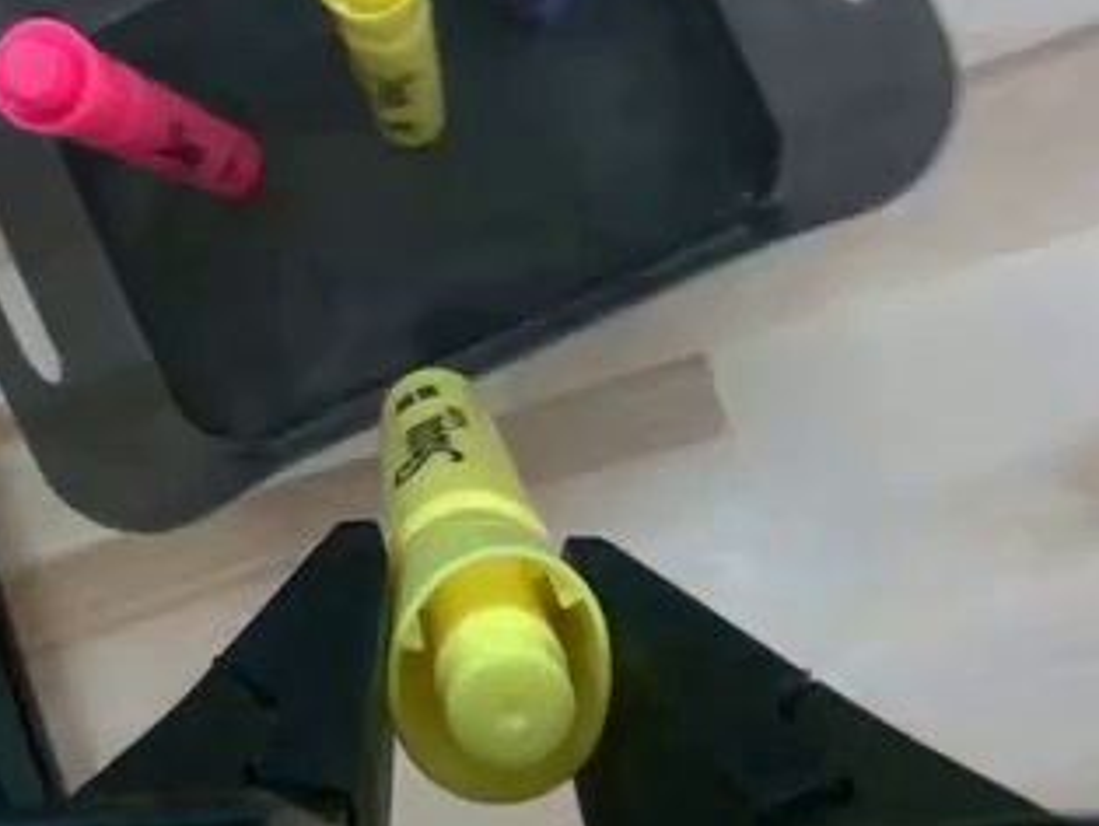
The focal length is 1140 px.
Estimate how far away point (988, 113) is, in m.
0.292
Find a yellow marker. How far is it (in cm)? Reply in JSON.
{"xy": [498, 652], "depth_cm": 8.1}
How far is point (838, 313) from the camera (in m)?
0.296
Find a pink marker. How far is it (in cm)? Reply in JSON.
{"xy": [71, 92], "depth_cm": 18.5}
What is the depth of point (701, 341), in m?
0.299
